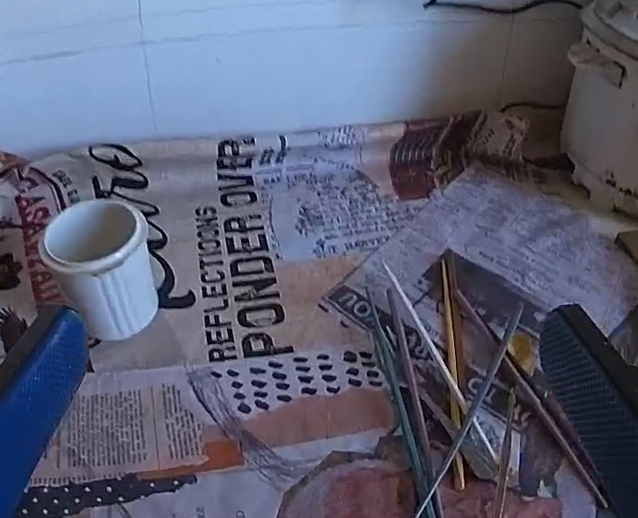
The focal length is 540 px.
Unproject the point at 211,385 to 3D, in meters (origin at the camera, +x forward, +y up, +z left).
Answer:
(0.420, -0.103, 0.084)

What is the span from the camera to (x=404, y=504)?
349 millimetres

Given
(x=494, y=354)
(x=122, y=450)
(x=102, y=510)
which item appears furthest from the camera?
(x=494, y=354)

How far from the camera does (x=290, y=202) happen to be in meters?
0.601

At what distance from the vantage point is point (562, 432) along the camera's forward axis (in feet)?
1.260

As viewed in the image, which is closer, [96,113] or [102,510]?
[102,510]

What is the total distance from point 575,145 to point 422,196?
207mm

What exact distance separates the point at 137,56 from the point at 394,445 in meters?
0.451

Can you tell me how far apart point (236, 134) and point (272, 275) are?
19.5cm

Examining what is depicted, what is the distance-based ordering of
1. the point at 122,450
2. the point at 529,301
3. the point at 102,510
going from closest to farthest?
the point at 102,510, the point at 122,450, the point at 529,301

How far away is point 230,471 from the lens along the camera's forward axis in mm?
366

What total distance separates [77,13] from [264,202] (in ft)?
0.955

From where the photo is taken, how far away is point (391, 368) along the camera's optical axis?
1.398 feet

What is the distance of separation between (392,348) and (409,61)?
1.139ft

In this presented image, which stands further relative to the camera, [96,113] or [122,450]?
[96,113]

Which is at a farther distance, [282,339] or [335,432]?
[282,339]

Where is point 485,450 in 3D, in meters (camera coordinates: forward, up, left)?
(0.377, -0.148, -0.122)

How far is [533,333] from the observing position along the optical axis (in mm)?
464

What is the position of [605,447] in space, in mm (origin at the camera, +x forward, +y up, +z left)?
(89, -38, -54)

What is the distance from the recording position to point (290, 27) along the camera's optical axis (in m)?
0.543

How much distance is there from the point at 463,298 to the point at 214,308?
0.746ft

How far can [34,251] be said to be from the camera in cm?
52.3

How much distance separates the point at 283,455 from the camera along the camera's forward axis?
378 mm
